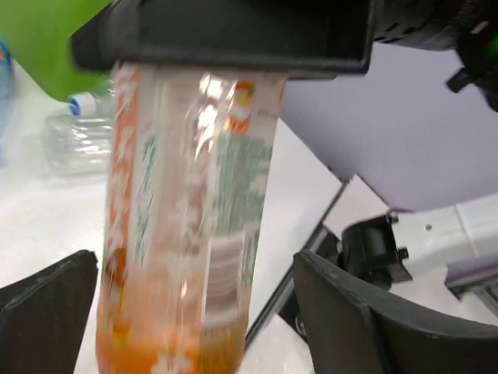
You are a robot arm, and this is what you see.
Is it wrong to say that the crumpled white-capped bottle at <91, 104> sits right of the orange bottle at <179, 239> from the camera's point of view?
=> Yes
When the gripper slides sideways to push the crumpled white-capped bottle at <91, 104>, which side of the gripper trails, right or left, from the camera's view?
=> Right
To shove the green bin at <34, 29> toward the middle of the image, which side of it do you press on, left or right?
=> Left
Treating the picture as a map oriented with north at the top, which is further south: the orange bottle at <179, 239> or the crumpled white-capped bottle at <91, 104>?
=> The orange bottle
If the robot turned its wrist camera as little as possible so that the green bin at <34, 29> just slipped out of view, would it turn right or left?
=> Right
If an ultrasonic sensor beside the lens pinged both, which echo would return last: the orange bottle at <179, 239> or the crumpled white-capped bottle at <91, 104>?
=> The crumpled white-capped bottle
